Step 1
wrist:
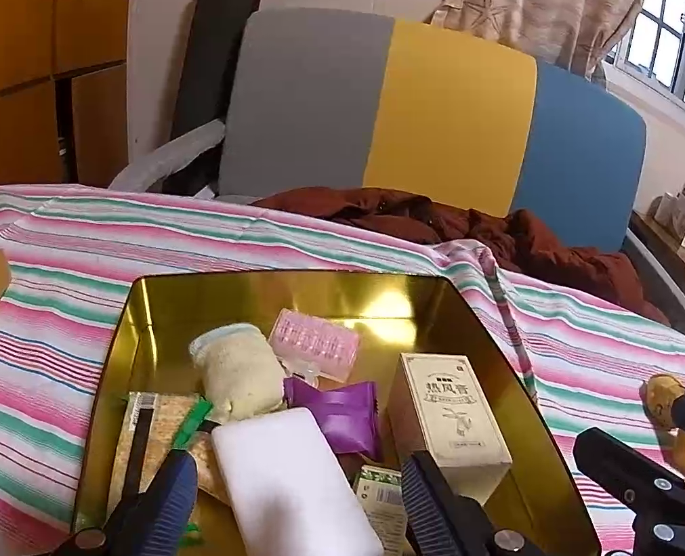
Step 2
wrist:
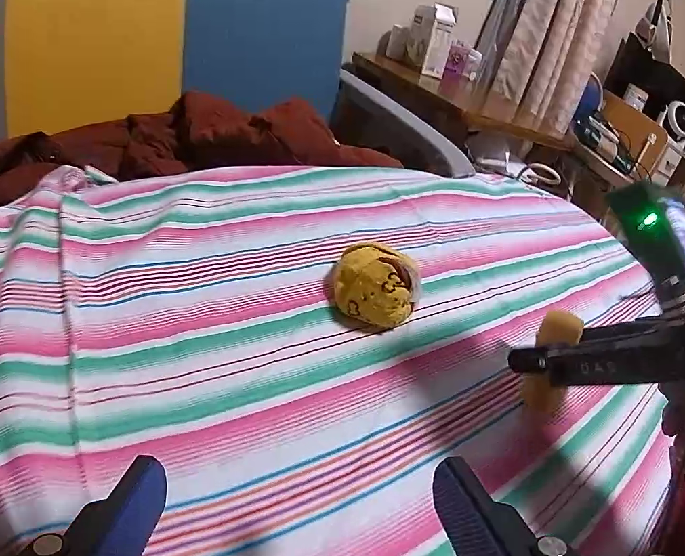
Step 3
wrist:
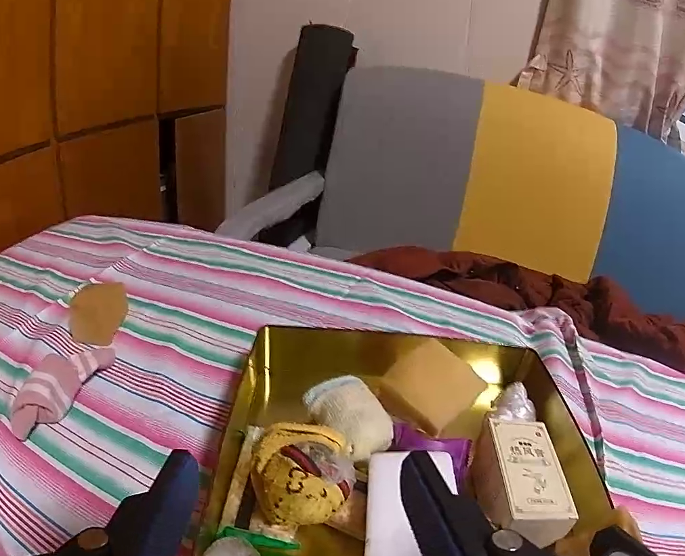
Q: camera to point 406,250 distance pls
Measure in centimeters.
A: Point 406,250 sits 86.8 centimetres from the camera.
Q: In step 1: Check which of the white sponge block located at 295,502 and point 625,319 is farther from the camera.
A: Depth comparison of the white sponge block located at 295,502 and point 625,319: the farther is point 625,319.
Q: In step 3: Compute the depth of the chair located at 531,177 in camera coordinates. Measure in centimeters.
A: The estimated depth of the chair located at 531,177 from the camera is 96.7 centimetres.
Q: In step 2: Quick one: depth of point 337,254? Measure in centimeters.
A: Relative to the camera, point 337,254 sits at a depth of 36.4 centimetres.
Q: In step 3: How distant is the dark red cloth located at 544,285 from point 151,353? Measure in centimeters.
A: The distance from point 151,353 to the dark red cloth located at 544,285 is 86.6 centimetres.
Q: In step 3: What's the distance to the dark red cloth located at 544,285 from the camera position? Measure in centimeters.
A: The dark red cloth located at 544,285 appears at a camera distance of 92.3 centimetres.
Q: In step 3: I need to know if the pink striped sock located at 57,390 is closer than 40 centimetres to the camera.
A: Yes.
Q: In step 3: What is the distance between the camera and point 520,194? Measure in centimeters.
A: The depth of point 520,194 is 98.1 centimetres.
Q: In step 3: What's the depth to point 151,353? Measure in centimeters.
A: Point 151,353 lies at roughly 39.6 centimetres from the camera.
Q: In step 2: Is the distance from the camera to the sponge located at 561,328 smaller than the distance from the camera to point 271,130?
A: Yes.
